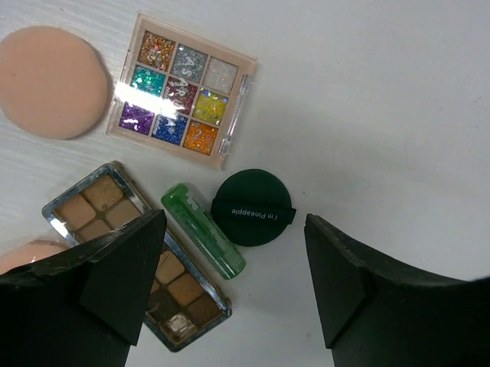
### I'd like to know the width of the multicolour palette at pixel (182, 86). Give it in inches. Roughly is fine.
Maybe 3 in.

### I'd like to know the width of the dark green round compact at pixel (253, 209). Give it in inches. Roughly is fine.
Maybe 2 in.

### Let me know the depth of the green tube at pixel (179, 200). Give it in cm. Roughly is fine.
Close to 18 cm.

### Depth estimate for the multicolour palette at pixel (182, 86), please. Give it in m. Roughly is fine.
About 0.18 m from the camera.

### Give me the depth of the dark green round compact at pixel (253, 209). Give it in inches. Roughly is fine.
Close to 8 in.

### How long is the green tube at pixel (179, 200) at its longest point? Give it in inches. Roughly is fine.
Around 3 in, longest side.

